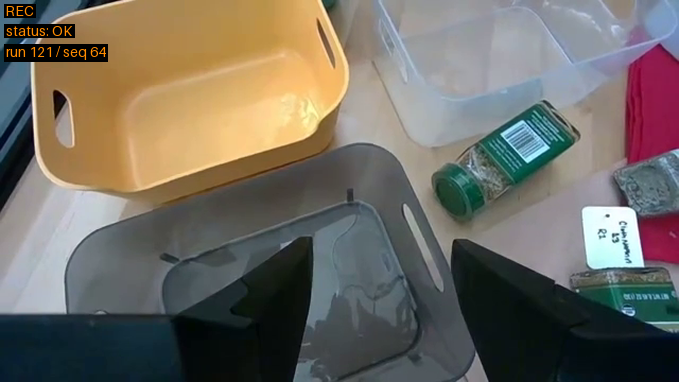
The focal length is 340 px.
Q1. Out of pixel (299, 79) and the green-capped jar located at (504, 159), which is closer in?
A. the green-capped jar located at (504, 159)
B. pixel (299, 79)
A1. A. the green-capped jar located at (504, 159)

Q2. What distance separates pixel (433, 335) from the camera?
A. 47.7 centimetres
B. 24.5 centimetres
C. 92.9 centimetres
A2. B. 24.5 centimetres

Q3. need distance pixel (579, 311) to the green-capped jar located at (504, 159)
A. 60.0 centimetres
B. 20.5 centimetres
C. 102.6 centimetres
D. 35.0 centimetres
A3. B. 20.5 centimetres

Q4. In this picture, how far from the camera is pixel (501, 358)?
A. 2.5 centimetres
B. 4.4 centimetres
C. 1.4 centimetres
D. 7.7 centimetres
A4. D. 7.7 centimetres

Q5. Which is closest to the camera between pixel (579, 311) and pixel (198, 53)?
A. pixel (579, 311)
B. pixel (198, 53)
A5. A. pixel (579, 311)

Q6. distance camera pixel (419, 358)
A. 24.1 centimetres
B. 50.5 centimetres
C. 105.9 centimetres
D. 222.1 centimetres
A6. A. 24.1 centimetres

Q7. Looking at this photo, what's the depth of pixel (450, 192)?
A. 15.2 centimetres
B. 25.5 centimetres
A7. B. 25.5 centimetres

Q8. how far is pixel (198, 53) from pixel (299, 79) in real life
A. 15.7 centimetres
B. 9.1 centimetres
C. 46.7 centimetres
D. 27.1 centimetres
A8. B. 9.1 centimetres

